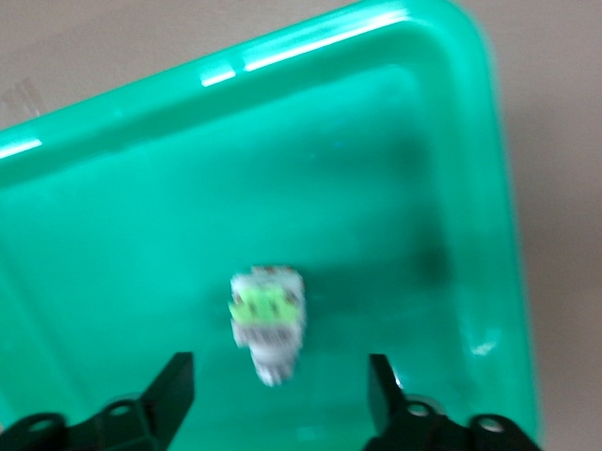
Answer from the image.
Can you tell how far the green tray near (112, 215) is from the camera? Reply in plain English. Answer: In camera coordinates, the green tray near (112, 215) has a depth of 21.2 centimetres.
